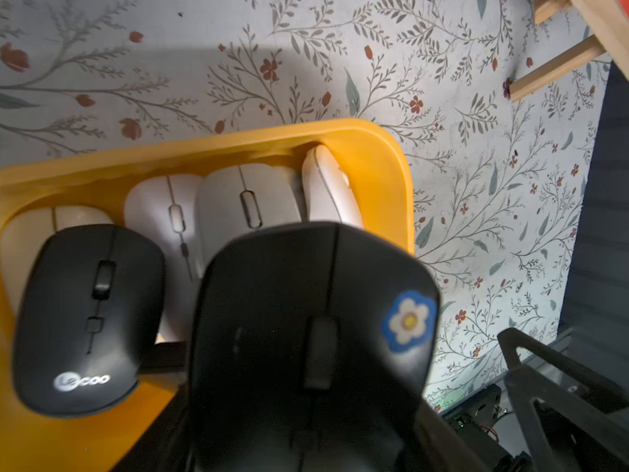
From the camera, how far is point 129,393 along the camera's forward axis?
0.423 feet

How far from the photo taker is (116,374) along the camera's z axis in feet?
0.395

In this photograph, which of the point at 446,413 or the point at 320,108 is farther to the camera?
the point at 446,413

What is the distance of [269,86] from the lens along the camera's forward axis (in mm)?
180

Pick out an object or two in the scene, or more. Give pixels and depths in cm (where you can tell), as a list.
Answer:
- black mouse (306, 319)
- white logo (67, 382): 10.9 cm

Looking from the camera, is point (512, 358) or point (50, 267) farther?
point (512, 358)

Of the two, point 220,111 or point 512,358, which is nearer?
point 220,111

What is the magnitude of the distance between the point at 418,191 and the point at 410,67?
102 mm

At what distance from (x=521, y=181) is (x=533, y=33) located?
0.145 meters

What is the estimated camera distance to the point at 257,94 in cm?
17.8

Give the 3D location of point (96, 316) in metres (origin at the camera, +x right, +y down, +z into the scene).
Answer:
(-0.101, 0.035, 0.114)

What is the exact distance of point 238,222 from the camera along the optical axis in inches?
5.05

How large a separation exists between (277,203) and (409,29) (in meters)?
0.189

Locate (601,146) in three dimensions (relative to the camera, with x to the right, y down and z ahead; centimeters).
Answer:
(42.7, -12.6, 43.8)

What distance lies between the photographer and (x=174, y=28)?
14.7 centimetres

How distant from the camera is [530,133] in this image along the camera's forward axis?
33.0 centimetres

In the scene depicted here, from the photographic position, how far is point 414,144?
253 mm

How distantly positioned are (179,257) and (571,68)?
0.358 metres
